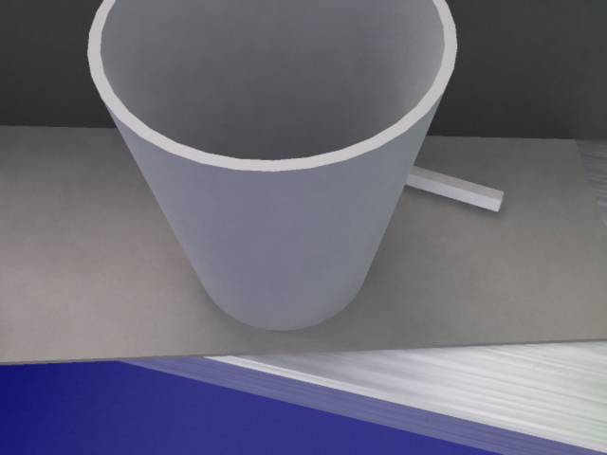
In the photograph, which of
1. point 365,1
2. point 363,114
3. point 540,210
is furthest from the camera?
point 540,210

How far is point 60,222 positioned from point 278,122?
0.093 meters

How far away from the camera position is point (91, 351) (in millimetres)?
238

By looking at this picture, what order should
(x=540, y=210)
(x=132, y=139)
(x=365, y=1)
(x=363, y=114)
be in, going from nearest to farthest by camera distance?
1. (x=132, y=139)
2. (x=365, y=1)
3. (x=363, y=114)
4. (x=540, y=210)

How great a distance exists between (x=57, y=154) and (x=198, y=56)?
100mm

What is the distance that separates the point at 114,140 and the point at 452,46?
0.549ft

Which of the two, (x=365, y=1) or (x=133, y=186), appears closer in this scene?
(x=365, y=1)

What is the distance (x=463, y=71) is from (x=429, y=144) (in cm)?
3.7

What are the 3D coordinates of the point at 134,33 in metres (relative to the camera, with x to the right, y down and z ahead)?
(-0.046, -0.053, 0.192)

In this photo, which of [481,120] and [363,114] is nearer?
[363,114]

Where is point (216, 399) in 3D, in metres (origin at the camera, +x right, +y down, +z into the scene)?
(-0.140, 0.277, 1.126)

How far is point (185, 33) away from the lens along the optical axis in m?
0.210

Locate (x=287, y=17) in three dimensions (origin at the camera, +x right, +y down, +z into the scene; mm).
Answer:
(-5, -66, 219)

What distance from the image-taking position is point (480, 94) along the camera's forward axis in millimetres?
273

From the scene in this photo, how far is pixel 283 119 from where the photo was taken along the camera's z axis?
25.0 centimetres

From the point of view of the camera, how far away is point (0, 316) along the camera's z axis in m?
0.246

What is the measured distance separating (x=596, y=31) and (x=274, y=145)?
0.395 feet

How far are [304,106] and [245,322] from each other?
7.8cm

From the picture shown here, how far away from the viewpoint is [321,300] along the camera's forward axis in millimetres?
223

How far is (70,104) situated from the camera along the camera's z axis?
0.285 m

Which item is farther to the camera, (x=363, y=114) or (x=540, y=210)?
(x=540, y=210)

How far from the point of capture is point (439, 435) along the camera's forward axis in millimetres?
247

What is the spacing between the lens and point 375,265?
0.844 ft
